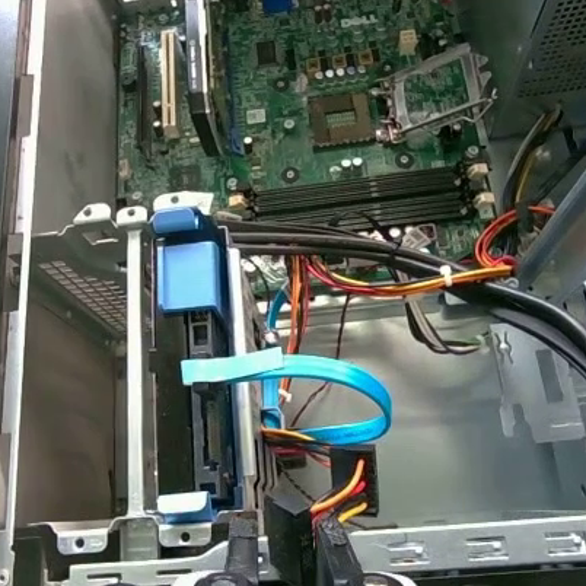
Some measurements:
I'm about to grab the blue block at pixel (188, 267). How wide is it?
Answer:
2.4 centimeters
